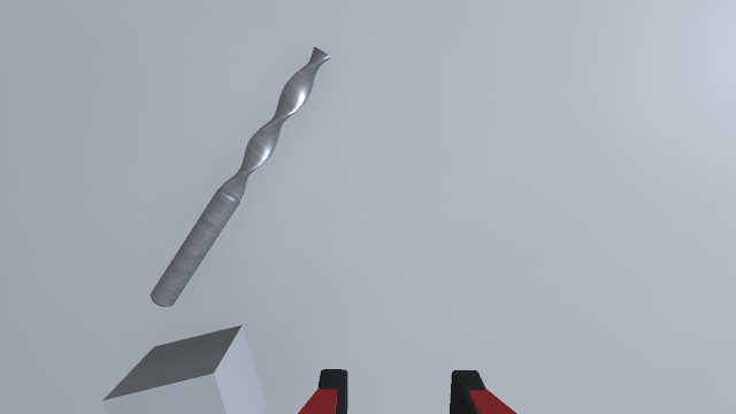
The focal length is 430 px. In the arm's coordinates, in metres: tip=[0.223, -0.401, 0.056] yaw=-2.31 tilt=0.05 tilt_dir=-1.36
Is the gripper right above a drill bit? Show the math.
Drill bit: pixel (235, 188)
Where the gripper would land: (387, 329)
Gap right in the picture ≈ -0.046 m
Gap up in the picture ≈ 0.047 m
Picture right, in the arm's axes = (cos(yaw), sin(yaw)) = (cos(-2.31), sin(-2.31)) = (-0.674, -0.739)
Picture up, in the arm's axes = (-sin(yaw), cos(yaw)) = (0.739, -0.674)
Move = gap right * picture right + gap up * picture up = -0.046 * (-0.674, -0.739) + 0.047 * (0.739, -0.674) = (0.066, 0.002) m
Target = tip + move = (0.223, -0.401) + (0.066, 0.002) = (0.289, -0.399) m
Distance to move = sqrt(0.066^2 + 0.002^2) = 0.066 m
Lined up (within 0.02 m)? 0.066 >= 0.02, so no
